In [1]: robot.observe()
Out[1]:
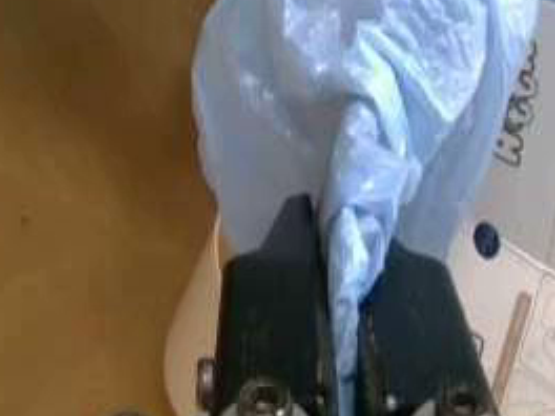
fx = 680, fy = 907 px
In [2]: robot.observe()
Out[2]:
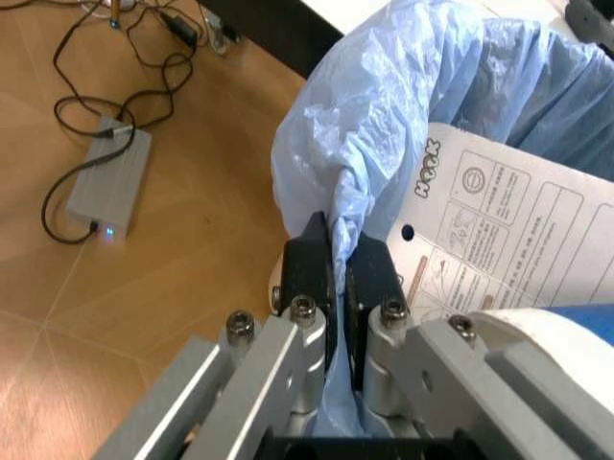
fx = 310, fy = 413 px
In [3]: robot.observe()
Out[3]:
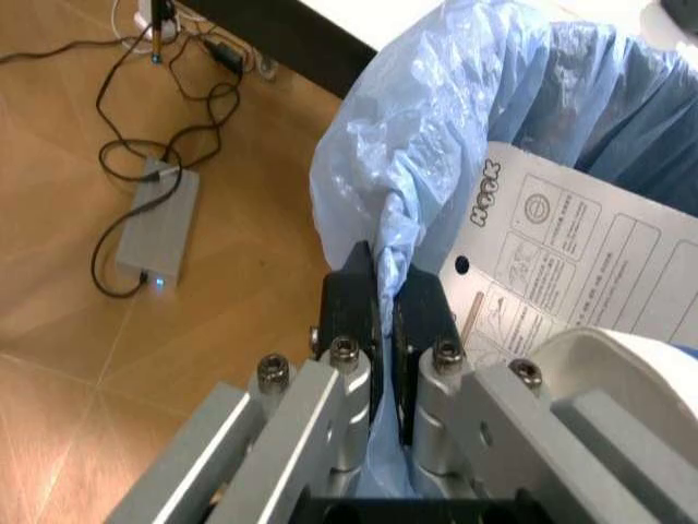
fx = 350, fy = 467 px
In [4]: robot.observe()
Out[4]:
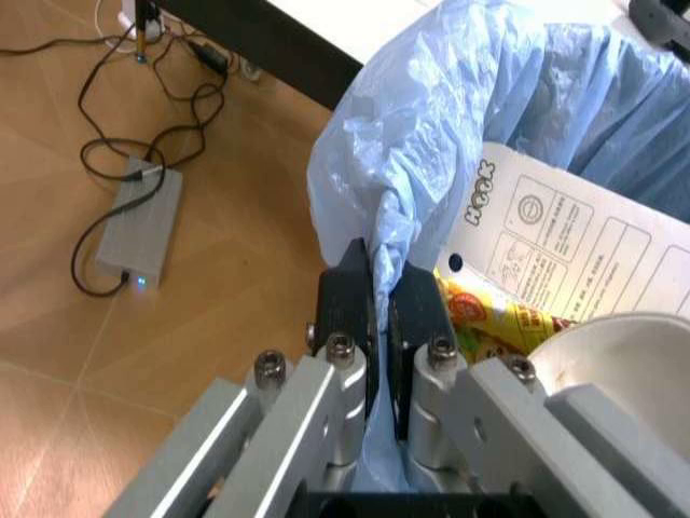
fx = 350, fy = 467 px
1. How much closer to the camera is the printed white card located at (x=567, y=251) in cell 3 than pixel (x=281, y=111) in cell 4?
116.1 cm.
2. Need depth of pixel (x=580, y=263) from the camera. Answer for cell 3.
Roughly 16.4 cm.
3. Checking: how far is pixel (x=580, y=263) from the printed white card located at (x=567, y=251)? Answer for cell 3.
Roughly 0.7 cm.
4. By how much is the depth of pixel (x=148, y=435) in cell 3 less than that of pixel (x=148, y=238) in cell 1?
29.7 cm.
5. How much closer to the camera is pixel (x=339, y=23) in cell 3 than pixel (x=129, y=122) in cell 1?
92.6 cm.
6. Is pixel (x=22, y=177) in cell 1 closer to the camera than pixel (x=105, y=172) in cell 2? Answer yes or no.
No.
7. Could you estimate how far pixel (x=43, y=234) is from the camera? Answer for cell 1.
Roughly 96.9 cm.
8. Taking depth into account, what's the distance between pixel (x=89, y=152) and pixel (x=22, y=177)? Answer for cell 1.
Roughly 11.3 cm.
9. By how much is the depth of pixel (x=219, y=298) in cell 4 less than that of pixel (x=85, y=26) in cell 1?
22.3 cm.
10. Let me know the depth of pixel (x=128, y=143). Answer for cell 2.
Roughly 90.0 cm.
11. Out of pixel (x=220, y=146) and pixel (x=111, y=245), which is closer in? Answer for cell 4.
Pixel (x=111, y=245).
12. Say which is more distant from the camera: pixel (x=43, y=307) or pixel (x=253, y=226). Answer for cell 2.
Pixel (x=253, y=226).
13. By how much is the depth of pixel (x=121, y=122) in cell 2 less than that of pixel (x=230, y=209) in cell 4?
15.5 cm.
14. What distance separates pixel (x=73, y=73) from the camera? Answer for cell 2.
Roughly 94.8 cm.
